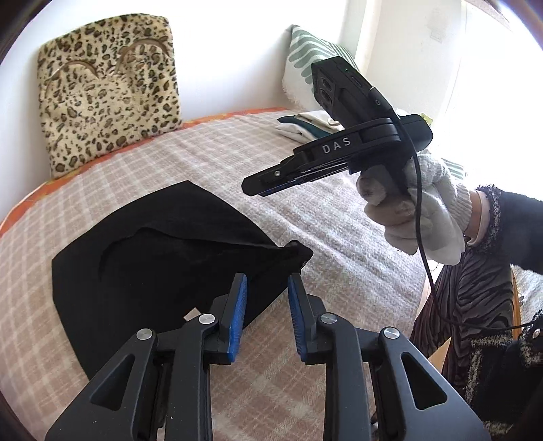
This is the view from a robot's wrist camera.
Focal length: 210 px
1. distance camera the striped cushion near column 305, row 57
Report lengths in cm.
about 63.1 cm
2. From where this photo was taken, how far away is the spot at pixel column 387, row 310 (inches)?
about 7.0 in
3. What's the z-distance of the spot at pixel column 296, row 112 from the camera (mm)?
about 683 mm
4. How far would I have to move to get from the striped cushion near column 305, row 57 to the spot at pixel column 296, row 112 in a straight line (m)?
about 0.277 m
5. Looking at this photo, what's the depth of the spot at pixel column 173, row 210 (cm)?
about 23.4 cm
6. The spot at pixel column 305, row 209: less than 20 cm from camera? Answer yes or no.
no
